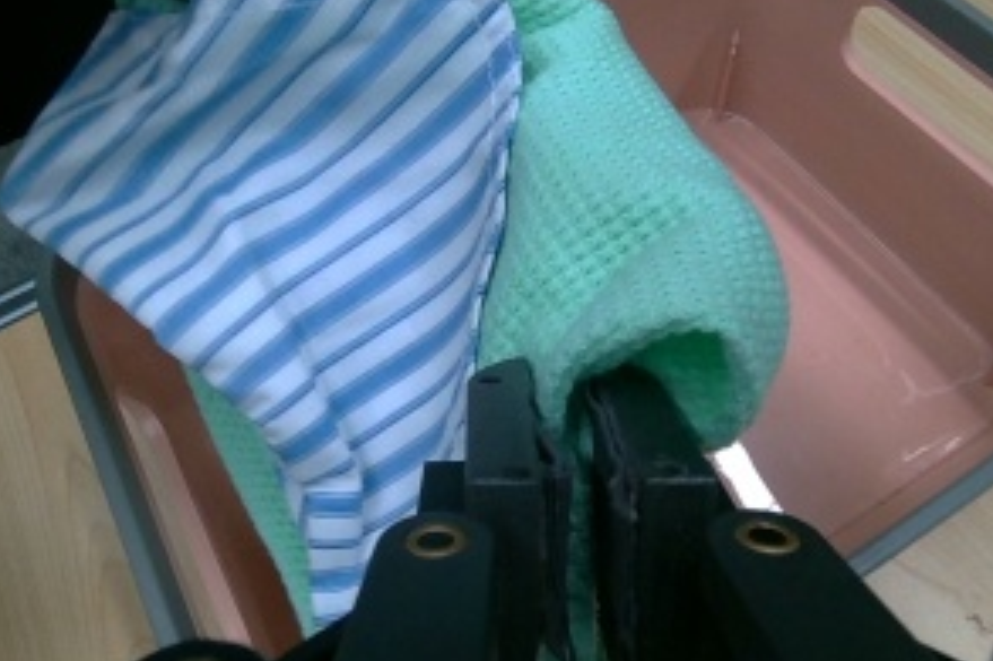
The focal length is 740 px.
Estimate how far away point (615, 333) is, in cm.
8.4
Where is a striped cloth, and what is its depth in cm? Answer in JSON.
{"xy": [262, 164], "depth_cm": 12.1}
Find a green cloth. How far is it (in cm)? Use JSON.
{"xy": [635, 272], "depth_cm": 8.6}
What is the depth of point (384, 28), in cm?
11.7
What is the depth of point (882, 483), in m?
0.241
